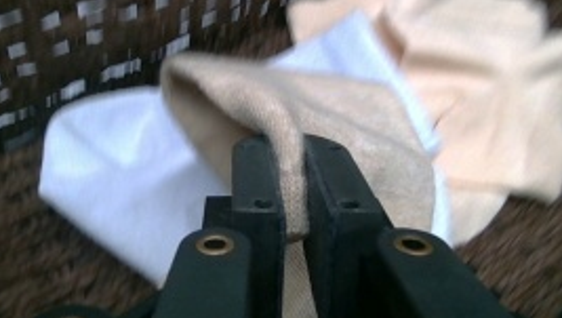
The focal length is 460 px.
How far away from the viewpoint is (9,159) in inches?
6.89

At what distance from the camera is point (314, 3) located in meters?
0.225

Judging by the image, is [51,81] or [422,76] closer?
[51,81]

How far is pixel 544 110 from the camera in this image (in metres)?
0.199

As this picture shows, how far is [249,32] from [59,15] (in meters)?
0.094

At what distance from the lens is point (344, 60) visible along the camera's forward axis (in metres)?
0.195

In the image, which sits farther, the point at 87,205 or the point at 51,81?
the point at 51,81

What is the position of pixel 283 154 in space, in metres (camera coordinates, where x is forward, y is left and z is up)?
(0.108, 0.000, 0.001)

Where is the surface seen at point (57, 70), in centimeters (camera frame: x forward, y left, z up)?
(17.0, 8.7, 3.4)

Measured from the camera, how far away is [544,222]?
191mm

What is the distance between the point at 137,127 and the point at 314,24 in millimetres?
99

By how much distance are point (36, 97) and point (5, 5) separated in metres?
0.046

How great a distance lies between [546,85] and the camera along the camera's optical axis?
0.667 feet

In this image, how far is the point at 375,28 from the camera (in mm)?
199

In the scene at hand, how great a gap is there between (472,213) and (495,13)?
3.95 inches

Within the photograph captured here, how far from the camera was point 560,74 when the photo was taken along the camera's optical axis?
206 millimetres

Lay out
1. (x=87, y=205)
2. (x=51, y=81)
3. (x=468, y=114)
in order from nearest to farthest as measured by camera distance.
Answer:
(x=87, y=205)
(x=51, y=81)
(x=468, y=114)

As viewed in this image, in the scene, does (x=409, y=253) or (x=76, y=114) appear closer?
(x=409, y=253)

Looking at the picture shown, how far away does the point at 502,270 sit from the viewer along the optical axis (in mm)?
179

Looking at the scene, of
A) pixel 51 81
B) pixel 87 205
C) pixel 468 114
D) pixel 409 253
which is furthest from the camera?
pixel 468 114

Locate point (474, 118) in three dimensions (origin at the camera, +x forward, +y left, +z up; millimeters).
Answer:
(196, -79, 17)

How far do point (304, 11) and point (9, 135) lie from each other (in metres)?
0.145
